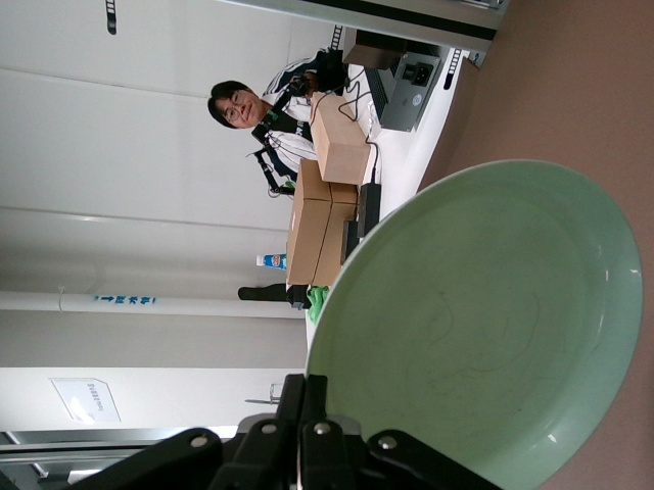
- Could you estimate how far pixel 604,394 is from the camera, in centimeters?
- approximately 19.8 cm
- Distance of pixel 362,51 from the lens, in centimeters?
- approximately 53.6 cm
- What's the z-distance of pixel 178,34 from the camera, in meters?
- approximately 1.778 m
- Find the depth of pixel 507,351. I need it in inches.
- approximately 7.9 in
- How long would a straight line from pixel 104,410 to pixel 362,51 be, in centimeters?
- approximately 294.0 cm
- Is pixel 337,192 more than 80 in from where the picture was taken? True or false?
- false
